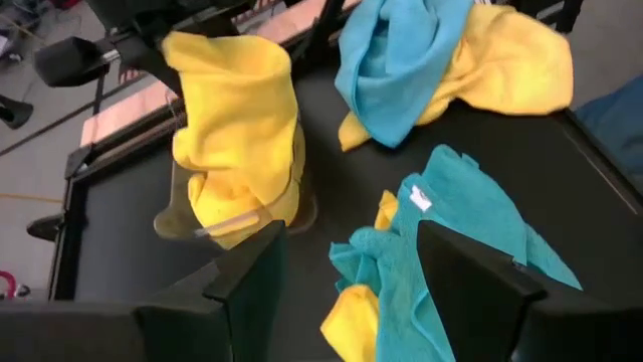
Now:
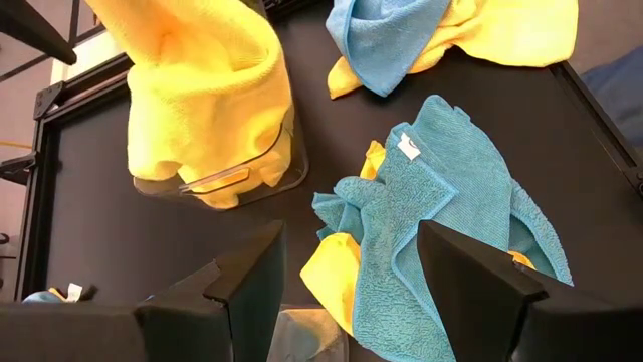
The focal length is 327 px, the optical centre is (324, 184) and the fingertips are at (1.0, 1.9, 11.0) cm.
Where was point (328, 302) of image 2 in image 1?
[348, 356]
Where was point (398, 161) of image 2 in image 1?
[411, 213]
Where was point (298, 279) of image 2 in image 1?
[319, 334]
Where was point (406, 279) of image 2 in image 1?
[425, 330]
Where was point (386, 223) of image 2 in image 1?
[403, 274]
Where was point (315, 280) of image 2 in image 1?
[336, 333]
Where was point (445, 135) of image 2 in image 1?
[455, 184]
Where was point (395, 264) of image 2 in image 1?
[414, 317]
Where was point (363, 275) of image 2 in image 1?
[383, 327]
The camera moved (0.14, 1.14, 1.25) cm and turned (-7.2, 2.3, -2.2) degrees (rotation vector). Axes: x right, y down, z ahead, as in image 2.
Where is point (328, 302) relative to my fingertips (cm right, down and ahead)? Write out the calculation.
Same point in image 1: (348, 356)
Lens distortion: small
Without the rotation = (348, 356) rotated by (7.2, -2.3, 2.2) degrees = (328, 307)
Shift in y = 307 - 302 = 5 px, too small to triangulate
Estimated depth ≈ 28.4 cm
Right of the camera = (x - centre x) * depth / focal length = (328 - 324) * 28.4 / 327 = 0.3 cm
Down from the camera = (y - centre y) * depth / focal length = (302 - 184) * 28.4 / 327 = 10.2 cm
From the fingertips = (right, down, depth) - fingertips = (0.3, 10.2, 28.4) - (1.0, 1.9, 11.0) = (-0.7, 8.3, 17.4) cm
If I closed now, would that point be between the fingertips? no
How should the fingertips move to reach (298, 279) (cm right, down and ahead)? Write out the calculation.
Same point in image 1: (319, 334)
Lens distortion: small
Without the rotation = (319, 334) rotated by (7.2, -2.3, 2.2) degrees = (302, 286)
Shift in y = 286 - 279 = 7 px, too small to triangulate
Estimated depth ≈ 35.3 cm
Right of the camera = (x - centre x) * depth / focal length = (298 - 324) * 35.3 / 327 = -2.8 cm
Down from the camera = (y - centre y) * depth / focal length = (279 - 184) * 35.3 / 327 = 10.3 cm
From the fingertips = (right, down, depth) - fingertips = (-2.8, 10.3, 35.3) - (1.0, 1.9, 11.0) = (-3.8, 8.4, 24.3) cm
If I closed now, would that point be between the fingertips? no
